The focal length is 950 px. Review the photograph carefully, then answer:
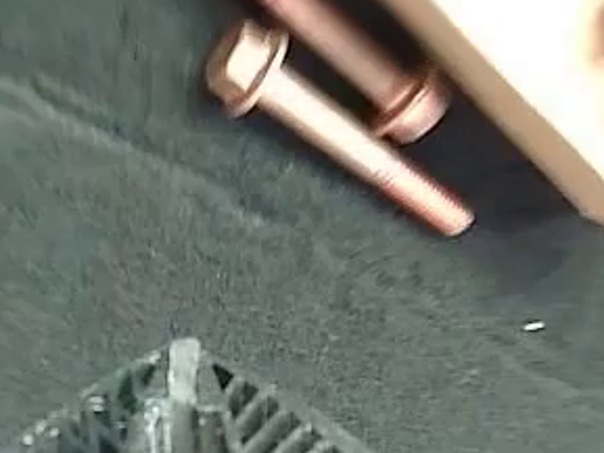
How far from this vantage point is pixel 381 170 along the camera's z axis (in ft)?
0.637

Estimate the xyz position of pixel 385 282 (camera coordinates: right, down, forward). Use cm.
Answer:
(1.9, 1.3, 21.2)

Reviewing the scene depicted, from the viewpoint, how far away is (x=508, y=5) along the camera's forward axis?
0.639 ft

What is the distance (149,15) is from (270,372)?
0.082 metres

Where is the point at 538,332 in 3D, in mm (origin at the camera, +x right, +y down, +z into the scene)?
(55, 25, 222)

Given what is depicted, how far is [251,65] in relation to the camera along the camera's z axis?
0.588 ft

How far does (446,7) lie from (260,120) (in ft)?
0.181

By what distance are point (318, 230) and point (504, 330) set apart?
0.052 m

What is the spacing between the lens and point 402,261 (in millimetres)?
211

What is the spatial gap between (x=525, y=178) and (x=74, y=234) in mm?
98

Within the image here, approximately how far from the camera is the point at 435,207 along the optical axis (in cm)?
20.1

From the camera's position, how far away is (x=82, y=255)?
0.196 m

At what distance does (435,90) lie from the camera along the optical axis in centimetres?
18.9

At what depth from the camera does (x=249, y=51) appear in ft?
0.588

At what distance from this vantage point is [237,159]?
0.197 m

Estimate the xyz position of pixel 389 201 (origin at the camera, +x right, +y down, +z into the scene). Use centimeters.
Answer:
(1.9, -0.5, 20.6)

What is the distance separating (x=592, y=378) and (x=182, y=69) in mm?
122

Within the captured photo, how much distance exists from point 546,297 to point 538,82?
0.075m
